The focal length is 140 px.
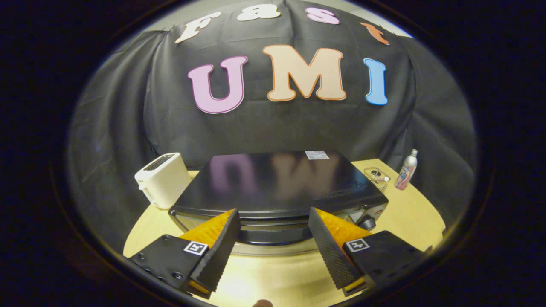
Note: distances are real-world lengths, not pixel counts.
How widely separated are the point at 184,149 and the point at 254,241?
0.72 meters

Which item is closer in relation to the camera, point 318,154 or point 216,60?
point 318,154

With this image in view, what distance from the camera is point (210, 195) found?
183 millimetres

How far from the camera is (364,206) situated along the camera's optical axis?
0.15 m

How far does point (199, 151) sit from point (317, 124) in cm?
60.8

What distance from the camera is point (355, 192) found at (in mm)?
178

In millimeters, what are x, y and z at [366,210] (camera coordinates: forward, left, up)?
(152, -125, -81)

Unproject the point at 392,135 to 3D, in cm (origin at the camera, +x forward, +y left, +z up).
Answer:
(61.8, -70.2, 16.5)

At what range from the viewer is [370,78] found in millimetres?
460

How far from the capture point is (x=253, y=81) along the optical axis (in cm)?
49.7

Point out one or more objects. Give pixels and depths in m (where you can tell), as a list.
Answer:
- small clear box [377,176]
- small round wooden table [410,212]
- white toaster [162,179]: 0.340 m
- black toaster oven [277,183]: 0.210 m
- bottle [406,171]

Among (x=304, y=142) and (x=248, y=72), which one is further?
(x=304, y=142)

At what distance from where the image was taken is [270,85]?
0.51m

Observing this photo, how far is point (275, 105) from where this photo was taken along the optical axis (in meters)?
0.55

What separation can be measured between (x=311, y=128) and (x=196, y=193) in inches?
21.76

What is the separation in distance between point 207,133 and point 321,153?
0.55m

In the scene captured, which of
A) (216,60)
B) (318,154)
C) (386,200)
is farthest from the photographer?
(216,60)

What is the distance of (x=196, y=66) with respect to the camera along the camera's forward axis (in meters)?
0.44
